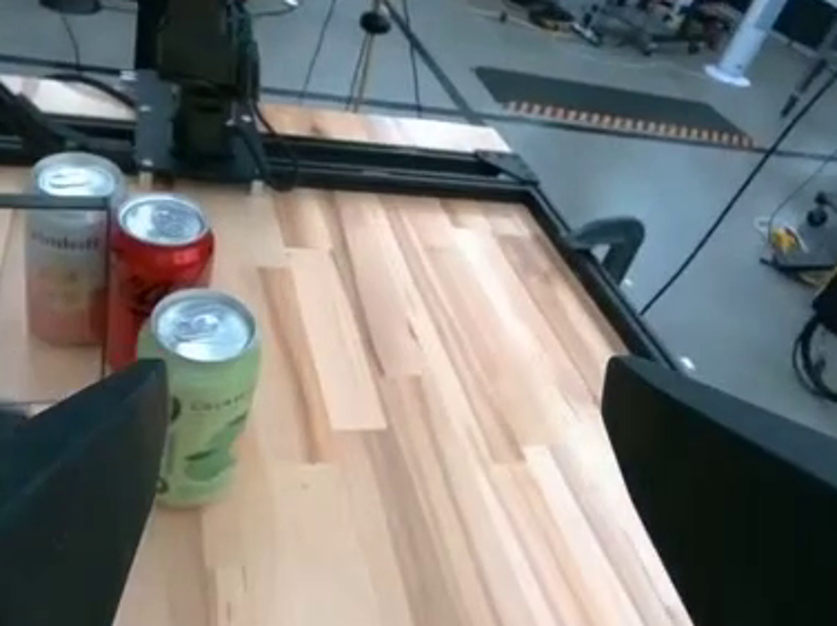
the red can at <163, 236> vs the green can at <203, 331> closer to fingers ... The green can
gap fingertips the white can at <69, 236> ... 14.7 inches
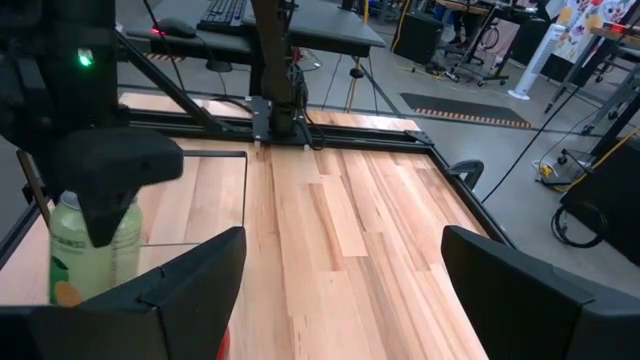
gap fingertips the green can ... 9.5 inches
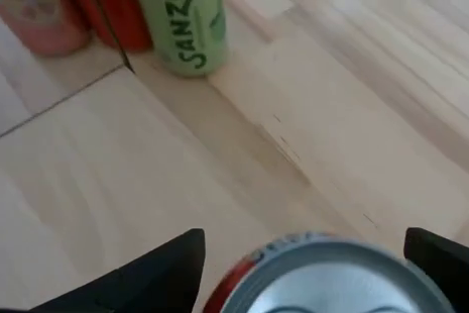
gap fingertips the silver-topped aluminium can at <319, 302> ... 1.6 inches
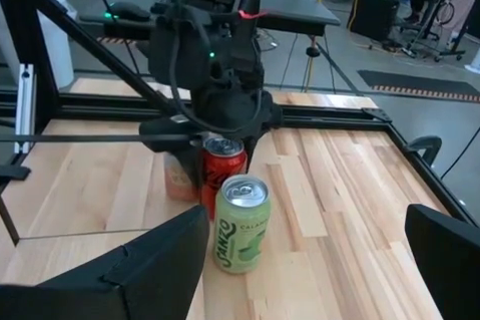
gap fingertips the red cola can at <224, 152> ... 13.0 inches
